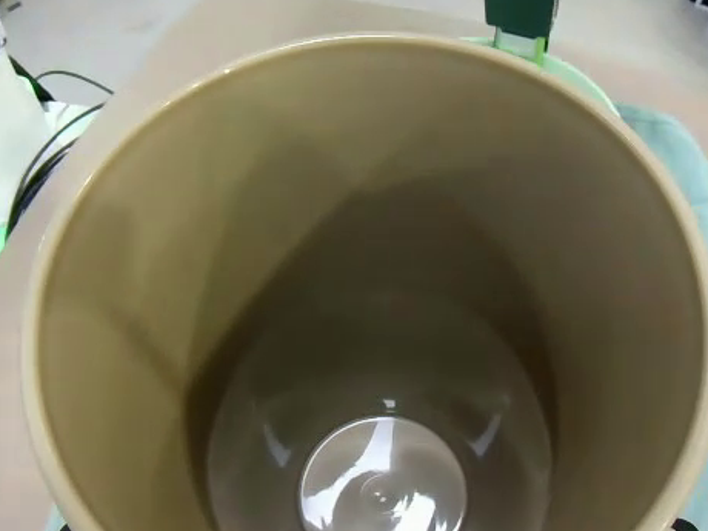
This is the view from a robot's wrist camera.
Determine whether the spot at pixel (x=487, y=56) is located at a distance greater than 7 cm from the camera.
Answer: yes
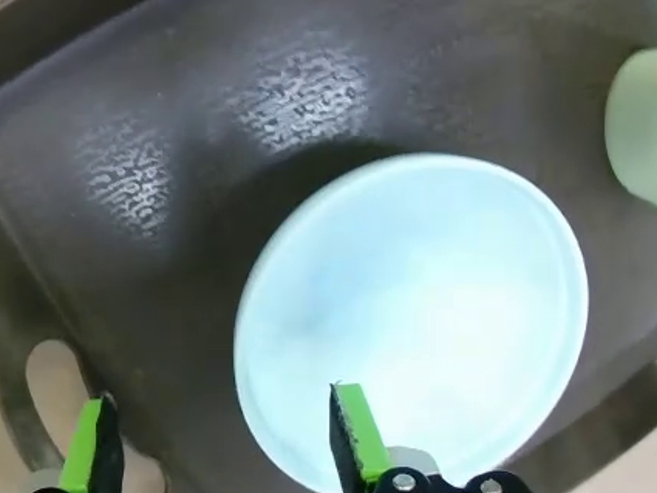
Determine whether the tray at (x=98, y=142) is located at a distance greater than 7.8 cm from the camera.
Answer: yes
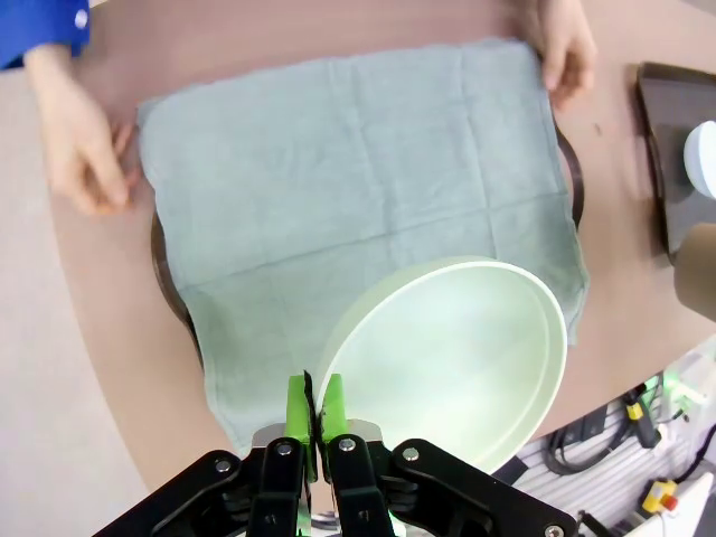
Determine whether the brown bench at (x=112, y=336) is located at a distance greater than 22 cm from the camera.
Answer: yes
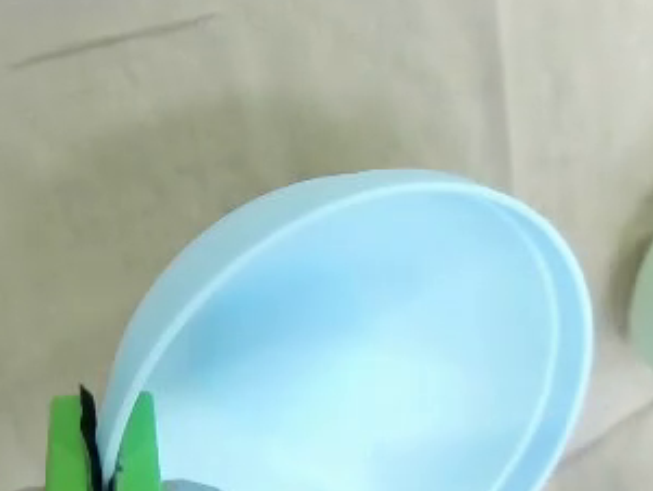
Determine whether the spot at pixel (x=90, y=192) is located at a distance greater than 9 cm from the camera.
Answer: yes
